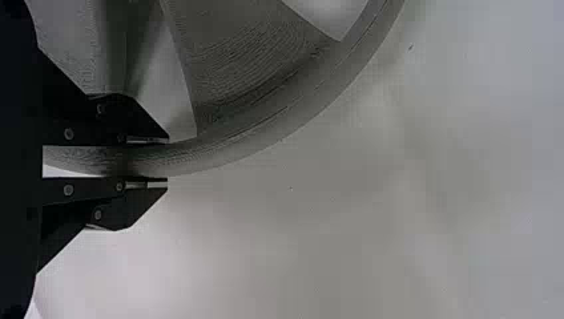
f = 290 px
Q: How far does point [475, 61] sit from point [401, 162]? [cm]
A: 7.5 cm.
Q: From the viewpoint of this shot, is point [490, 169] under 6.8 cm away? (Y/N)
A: N.
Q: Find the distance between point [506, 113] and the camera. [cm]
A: 16.9 cm.
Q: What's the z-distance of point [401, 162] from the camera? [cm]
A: 17.2 cm.
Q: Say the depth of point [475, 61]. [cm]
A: 16.9 cm.
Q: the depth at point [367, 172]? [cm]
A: 17.2 cm.
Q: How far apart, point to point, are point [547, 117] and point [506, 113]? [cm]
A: 2.4 cm.
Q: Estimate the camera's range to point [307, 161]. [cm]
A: 17.4 cm.
